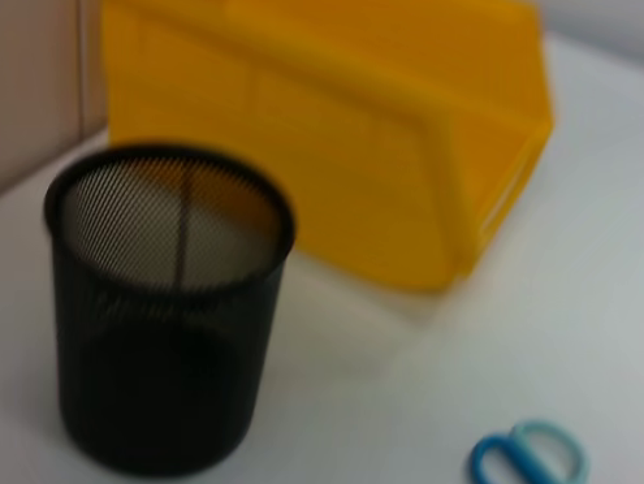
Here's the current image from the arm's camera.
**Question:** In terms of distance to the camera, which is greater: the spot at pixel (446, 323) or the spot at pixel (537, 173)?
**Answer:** the spot at pixel (537, 173)

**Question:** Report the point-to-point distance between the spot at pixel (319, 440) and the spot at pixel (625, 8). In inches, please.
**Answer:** 20.9 in

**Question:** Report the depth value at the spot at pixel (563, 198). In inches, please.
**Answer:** 19.9 in

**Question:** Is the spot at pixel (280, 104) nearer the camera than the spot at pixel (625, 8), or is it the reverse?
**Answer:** the spot at pixel (280, 104)

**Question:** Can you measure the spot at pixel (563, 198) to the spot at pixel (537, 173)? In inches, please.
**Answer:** 1.1 in

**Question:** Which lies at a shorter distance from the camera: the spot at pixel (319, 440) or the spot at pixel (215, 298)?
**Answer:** the spot at pixel (215, 298)

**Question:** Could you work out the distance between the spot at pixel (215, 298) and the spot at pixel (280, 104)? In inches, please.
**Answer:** 5.8 in

